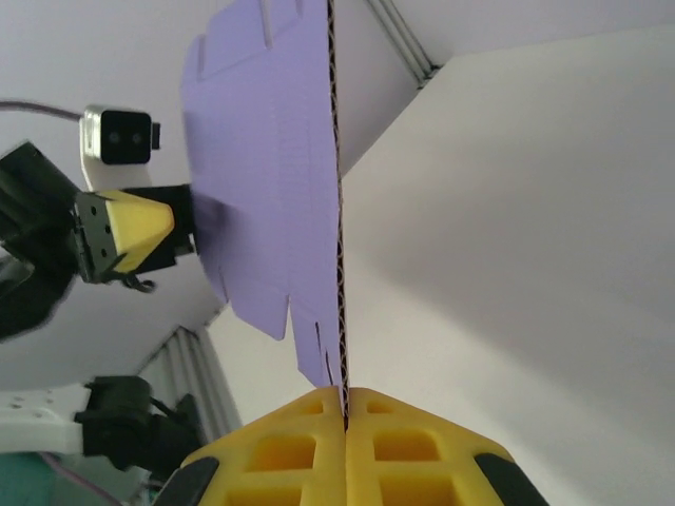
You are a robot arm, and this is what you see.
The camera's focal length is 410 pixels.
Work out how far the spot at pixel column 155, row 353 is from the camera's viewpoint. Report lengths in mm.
The depth is 807 mm.

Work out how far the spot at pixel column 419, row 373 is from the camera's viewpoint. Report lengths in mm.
The depth is 396 mm.

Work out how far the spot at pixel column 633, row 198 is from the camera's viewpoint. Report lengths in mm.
The depth is 366 mm.

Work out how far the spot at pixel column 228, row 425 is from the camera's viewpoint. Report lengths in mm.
The depth is 528 mm.

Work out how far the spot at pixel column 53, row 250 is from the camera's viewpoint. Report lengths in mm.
The depth is 318 mm.

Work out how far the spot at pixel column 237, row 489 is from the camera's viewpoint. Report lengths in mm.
The depth is 58 mm.

